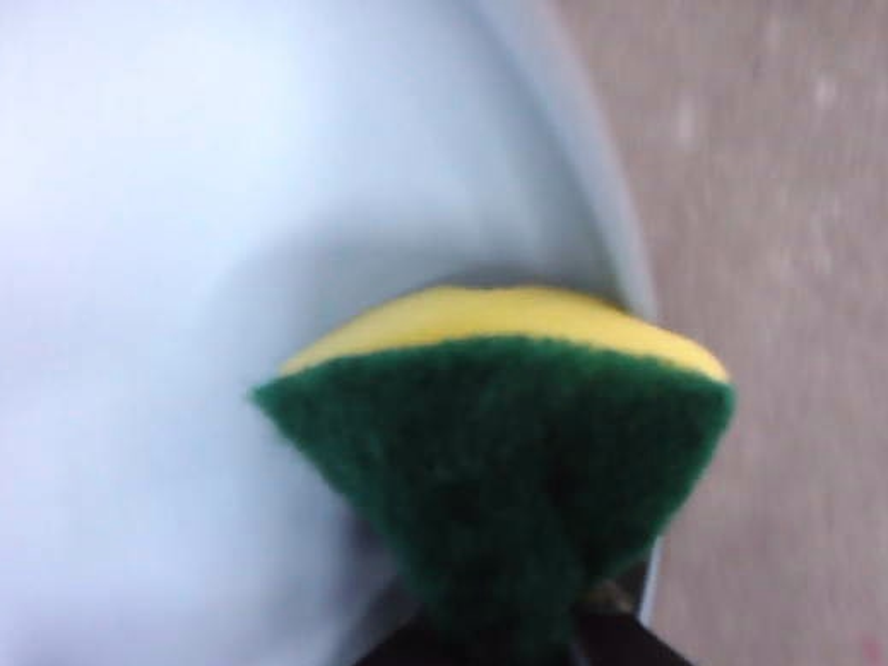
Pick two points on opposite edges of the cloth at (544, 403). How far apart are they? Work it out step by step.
Actual span ≈ 4.5 cm
Edge pixels: (382, 536), (645, 322)
Span in the image = √((645 - 382)² + (536 - 322)²) = 339 px
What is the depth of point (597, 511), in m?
0.10
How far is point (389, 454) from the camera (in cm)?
9.1
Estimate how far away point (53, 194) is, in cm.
16.3
